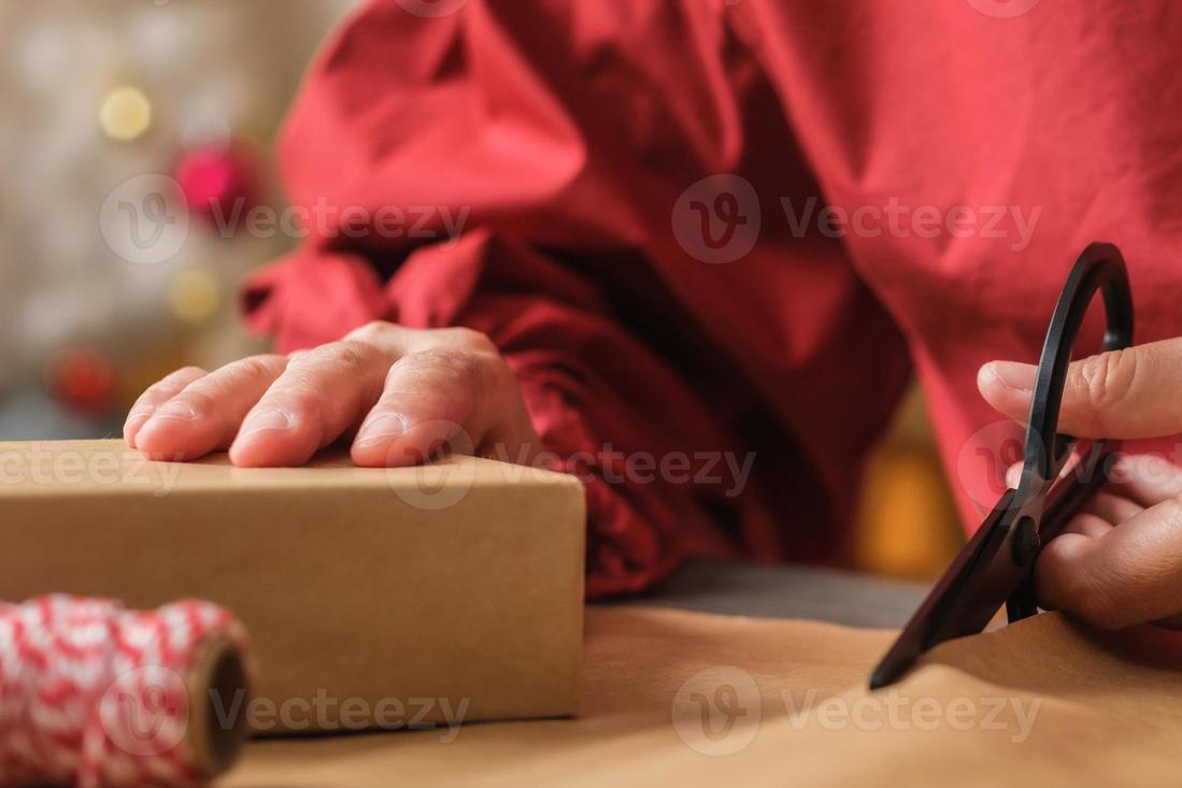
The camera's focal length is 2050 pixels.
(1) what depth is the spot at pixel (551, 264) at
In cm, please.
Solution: 84.0 centimeters
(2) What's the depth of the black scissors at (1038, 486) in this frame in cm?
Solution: 57.2 centimeters
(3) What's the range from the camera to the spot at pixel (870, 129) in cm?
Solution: 83.5 centimeters
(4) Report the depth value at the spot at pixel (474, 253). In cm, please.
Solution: 80.2 centimeters
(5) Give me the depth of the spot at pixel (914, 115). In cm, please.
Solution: 81.7 centimeters
